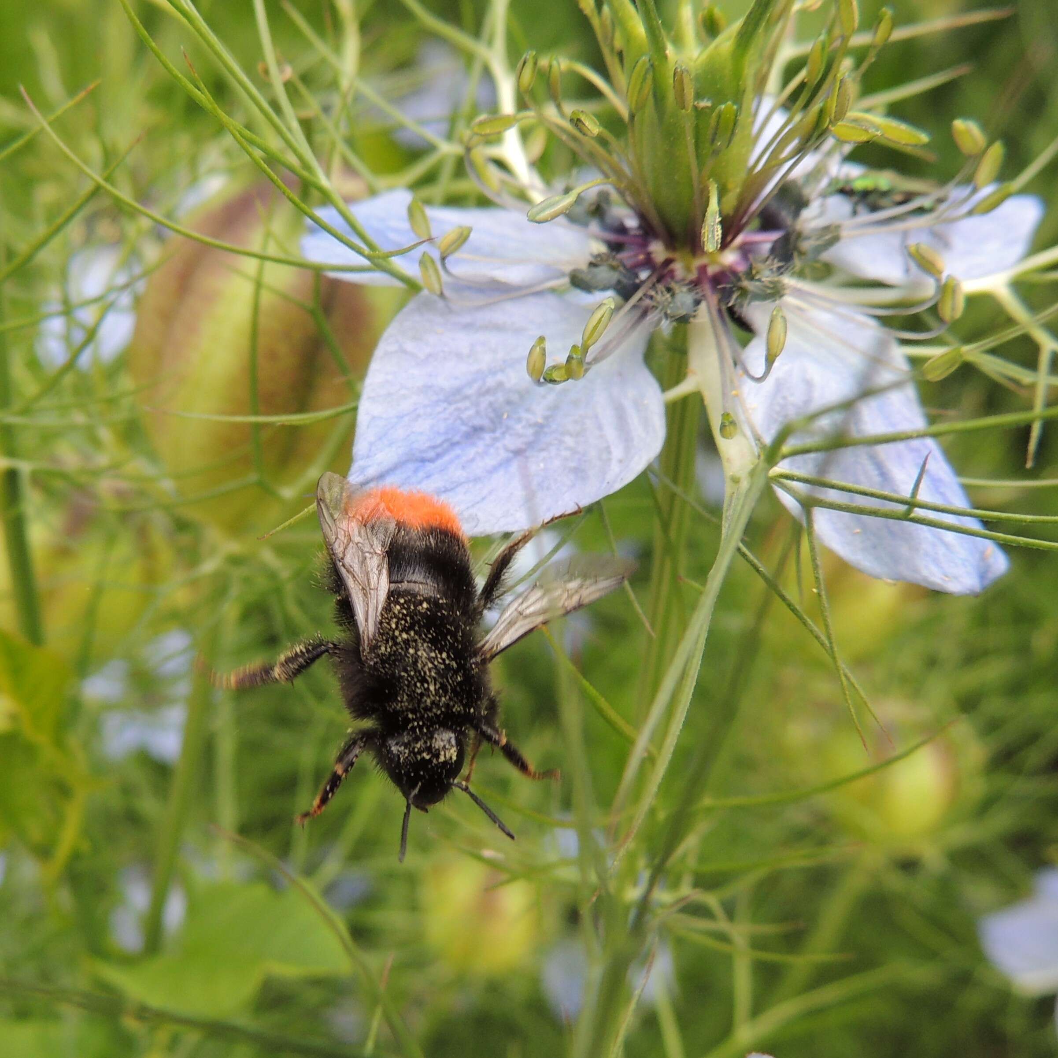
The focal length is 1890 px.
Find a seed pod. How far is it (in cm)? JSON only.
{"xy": [239, 349], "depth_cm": 10.9}
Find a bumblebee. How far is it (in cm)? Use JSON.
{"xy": [421, 638], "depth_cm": 9.7}
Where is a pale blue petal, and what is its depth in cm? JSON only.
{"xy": [501, 415], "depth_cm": 9.5}
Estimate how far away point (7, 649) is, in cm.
11.0
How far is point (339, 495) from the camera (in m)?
0.096
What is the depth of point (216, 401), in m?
0.111
